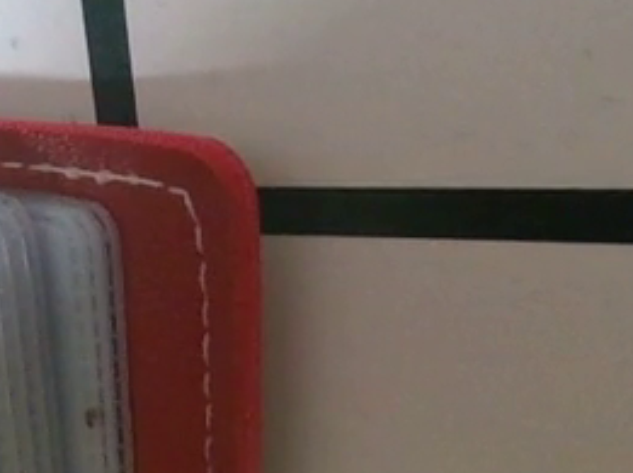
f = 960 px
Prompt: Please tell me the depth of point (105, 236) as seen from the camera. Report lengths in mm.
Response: 77 millimeters

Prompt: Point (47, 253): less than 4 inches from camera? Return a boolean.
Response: true

